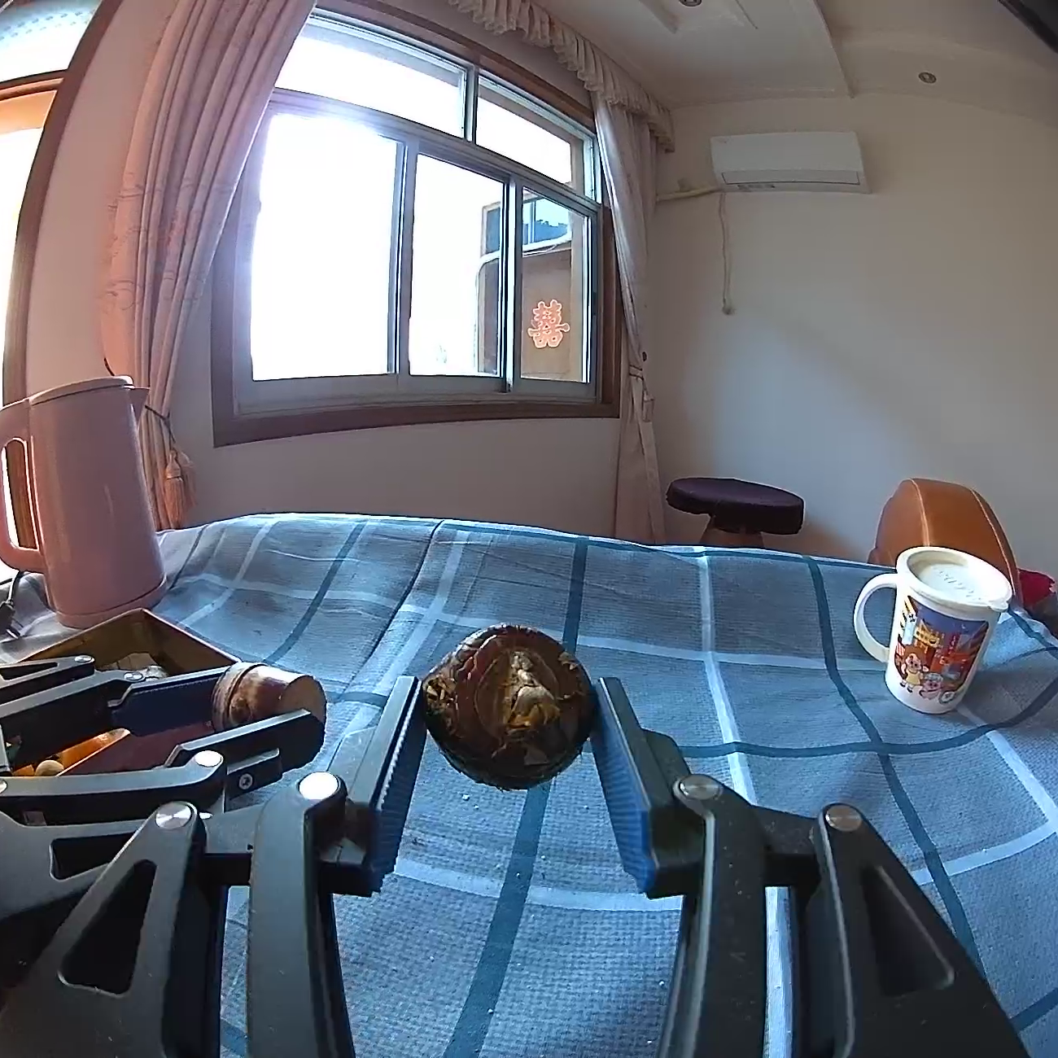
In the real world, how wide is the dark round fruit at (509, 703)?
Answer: About 0.037 metres
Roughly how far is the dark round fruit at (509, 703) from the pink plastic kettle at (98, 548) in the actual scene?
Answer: About 0.458 metres
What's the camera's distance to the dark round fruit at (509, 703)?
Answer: About 0.104 metres
